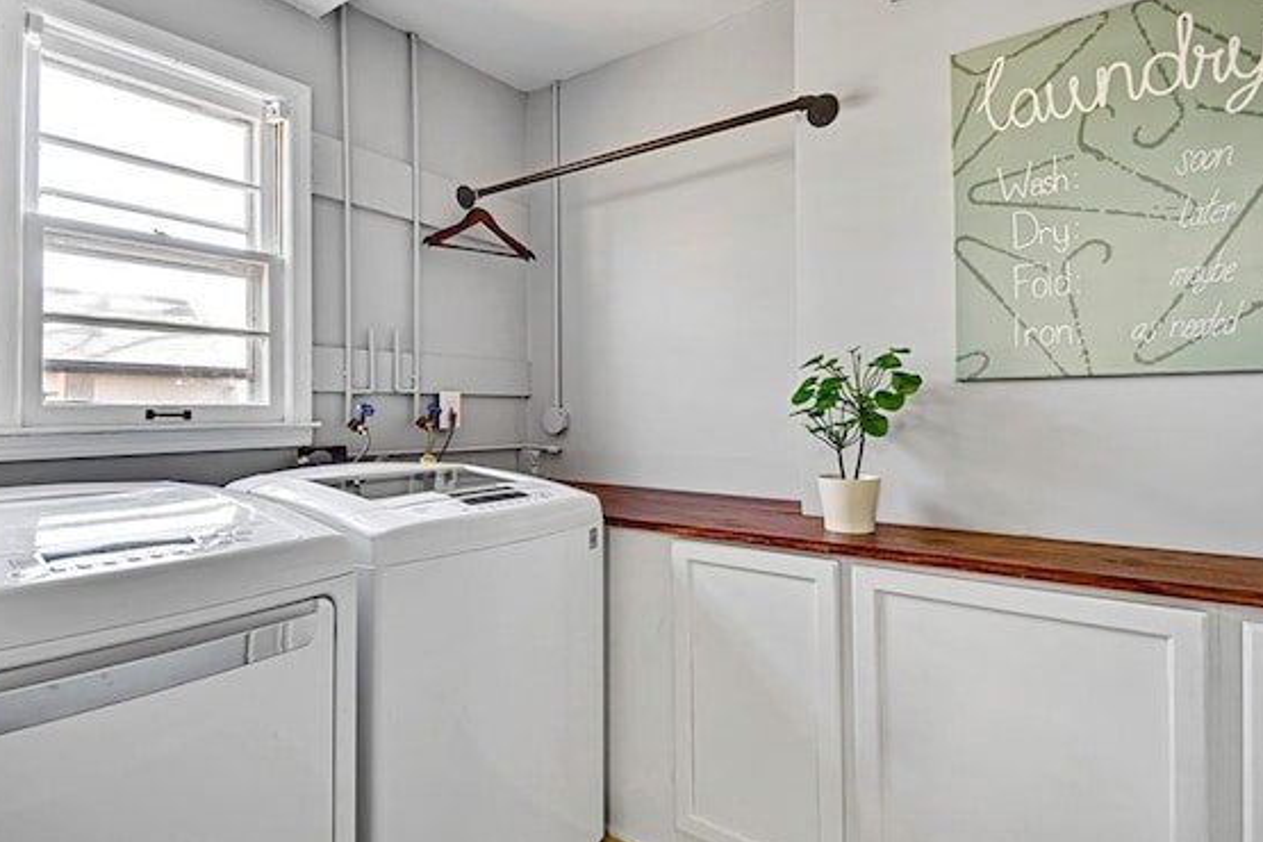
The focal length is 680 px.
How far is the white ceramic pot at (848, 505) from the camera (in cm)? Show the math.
Edges: (818, 493), (880, 493)
Actual size ≈ 15.3 cm
Apparent size = 880 - 818 = 62 px
Distance from the camera = focal length · actual size / apparent size = 680 · 15.3 / 62 = 167.8 cm
